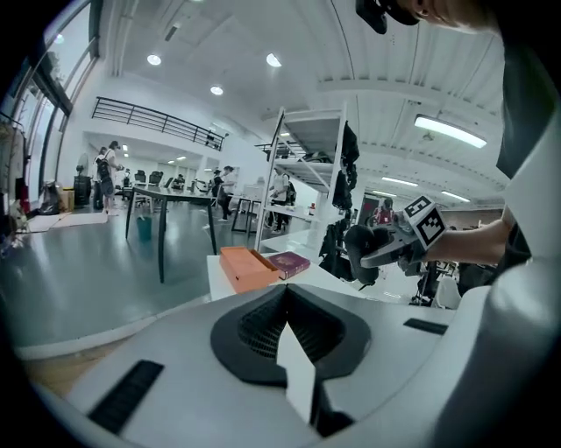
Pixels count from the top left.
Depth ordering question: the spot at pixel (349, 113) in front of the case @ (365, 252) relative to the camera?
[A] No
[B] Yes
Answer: [A] No
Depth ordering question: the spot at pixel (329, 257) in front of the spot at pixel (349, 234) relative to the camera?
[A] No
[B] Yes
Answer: [A] No
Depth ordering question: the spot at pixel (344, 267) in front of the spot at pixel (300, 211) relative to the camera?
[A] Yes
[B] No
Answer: [B] No
